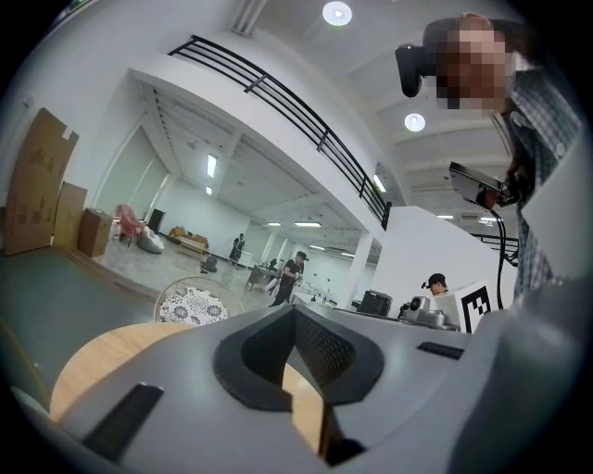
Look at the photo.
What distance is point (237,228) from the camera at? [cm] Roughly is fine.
565 cm.

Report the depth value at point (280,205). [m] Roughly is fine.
4.20 m.

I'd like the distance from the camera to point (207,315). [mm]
689 mm.

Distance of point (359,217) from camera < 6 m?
Yep.

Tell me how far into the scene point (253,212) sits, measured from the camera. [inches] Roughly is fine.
210 in.

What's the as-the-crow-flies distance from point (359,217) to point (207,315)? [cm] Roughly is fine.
299 cm.

